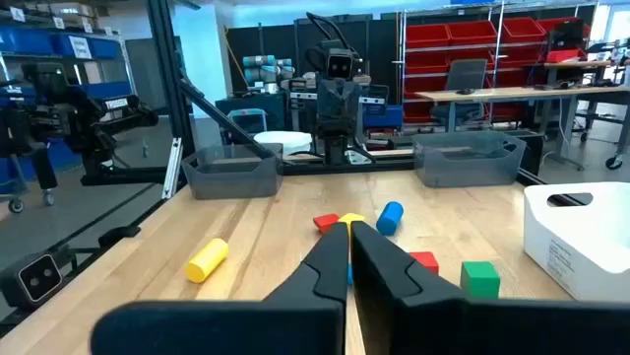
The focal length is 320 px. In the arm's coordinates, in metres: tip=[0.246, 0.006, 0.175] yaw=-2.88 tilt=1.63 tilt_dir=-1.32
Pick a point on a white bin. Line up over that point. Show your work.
White bin: at (594, 261)
Where the gripper would land: below the image
Gap right in the image ≈ 0.236 m
Gap up in the image ≈ 0.156 m
Image right, in the arm's axes = (cos(yaw), sin(yaw)) = (cos(-2.88), sin(-2.88)) = (-0.966, -0.259)
Image up, in the arm's axes = (-sin(yaw), cos(yaw)) = (0.259, -0.966)
Move = gap right × image right + gap up × image up = 0.236 × (-0.966, -0.259) + 0.156 × (0.259, -0.966) = (-0.188, -0.212) m
Target = tip + move = (0.246, 0.006) + (-0.188, -0.212) = (0.058, -0.206) m
Length of the move = √((-0.188)² + (-0.212)²) = 0.283 m
Lined up already (within 0.02 m)? 0.283 ≥ 0.02, so no
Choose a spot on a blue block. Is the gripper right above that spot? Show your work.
Blue block: at (388, 222)
Where the gripper would land: below the image
Gap right in the image ≈ 0.082 m
Gap up in the image ≈ 0.326 m
Image right, in the arm's axes = (cos(yaw), sin(yaw)) = (cos(-2.88), sin(-2.88)) = (-0.966, -0.259)
Image up, in the arm's axes = (-sin(yaw), cos(yaw)) = (0.259, -0.966)
Move = gap right × image right + gap up × image up = 0.082 × (-0.966, -0.259) + 0.326 × (0.259, -0.966) = (0.005, -0.336) m
Target = tip + move = (0.246, 0.006) + (0.005, -0.336) = (0.251, -0.330) m
Length of the move = √(0.005² + (-0.336)²) = 0.336 m
Lined up (within 0.02 m)? 0.336 ≥ 0.02, so no
